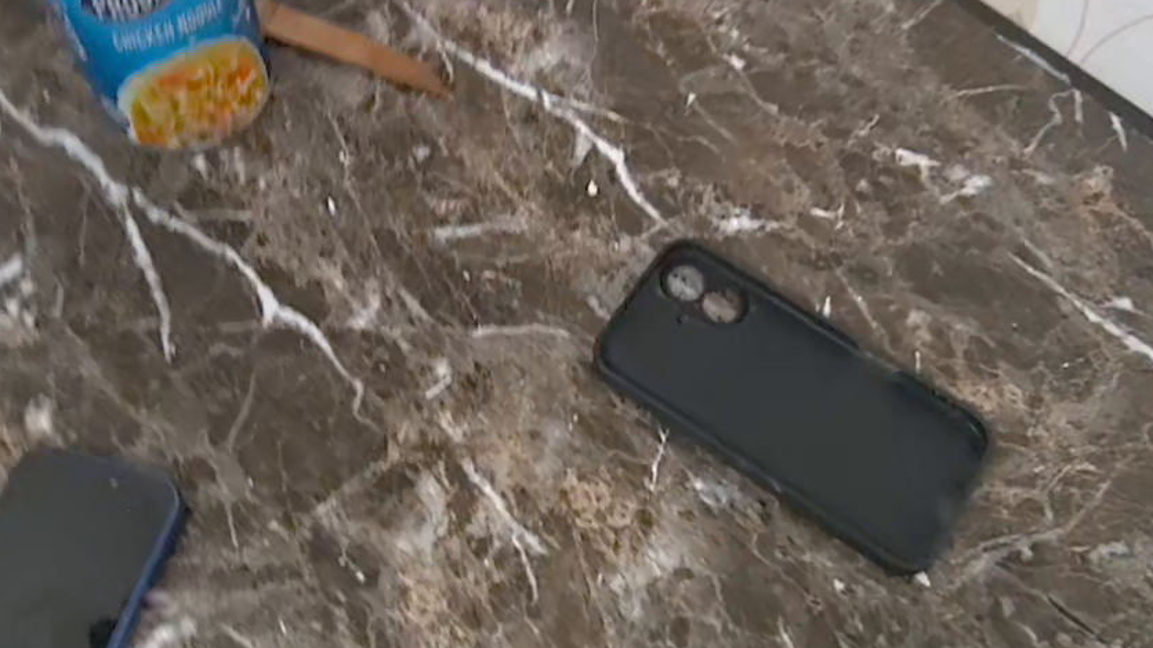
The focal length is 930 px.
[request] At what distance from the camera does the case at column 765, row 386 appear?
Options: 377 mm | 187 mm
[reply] 377 mm
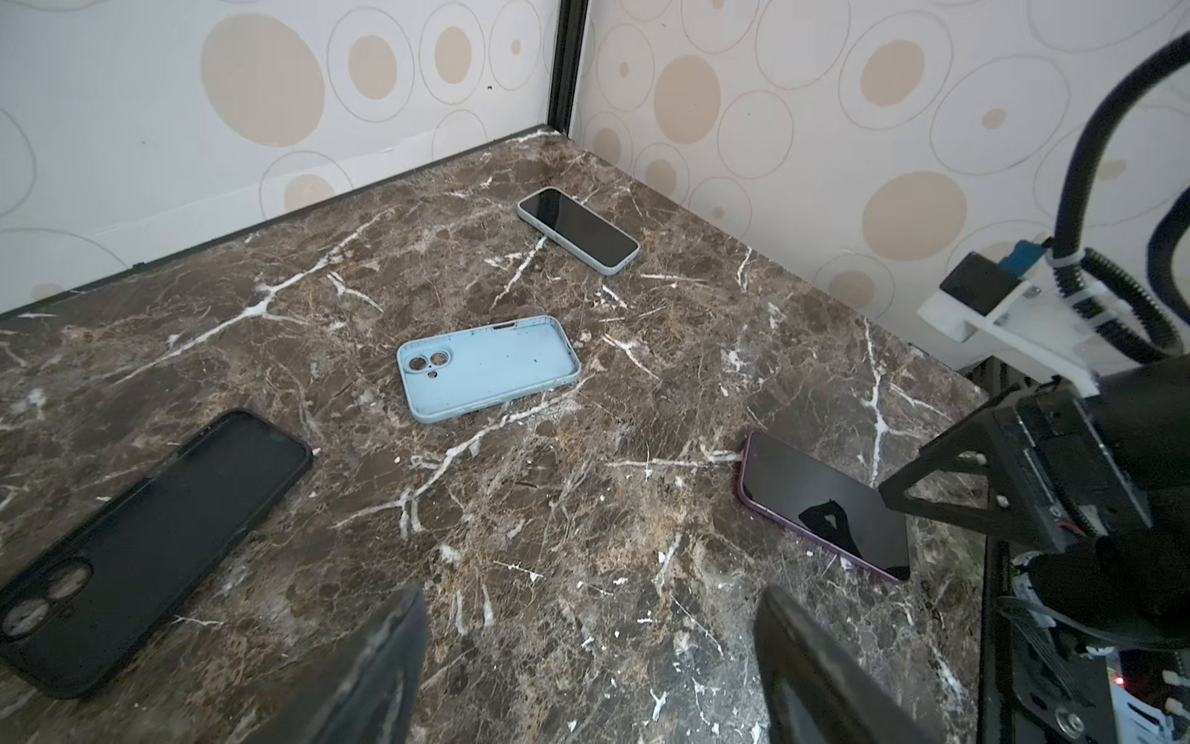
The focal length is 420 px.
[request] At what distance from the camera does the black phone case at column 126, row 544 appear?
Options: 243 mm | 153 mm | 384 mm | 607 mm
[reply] 243 mm
